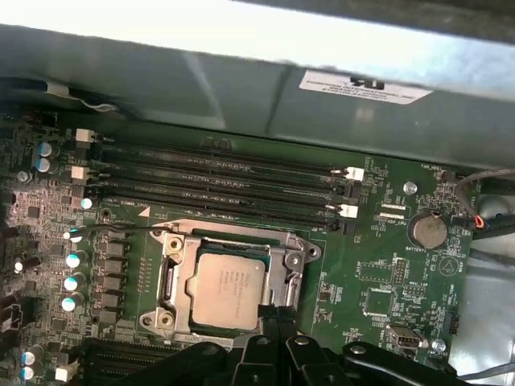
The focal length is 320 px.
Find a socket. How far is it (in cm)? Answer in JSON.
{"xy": [173, 277], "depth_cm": 19.0}
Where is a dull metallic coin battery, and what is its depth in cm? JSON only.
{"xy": [426, 232], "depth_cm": 19.1}
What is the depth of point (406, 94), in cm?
8.0
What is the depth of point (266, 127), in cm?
16.0
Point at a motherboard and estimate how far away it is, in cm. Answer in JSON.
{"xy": [378, 273], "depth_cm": 19.8}
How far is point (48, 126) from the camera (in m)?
0.189
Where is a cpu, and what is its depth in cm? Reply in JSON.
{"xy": [226, 290], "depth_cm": 18.9}
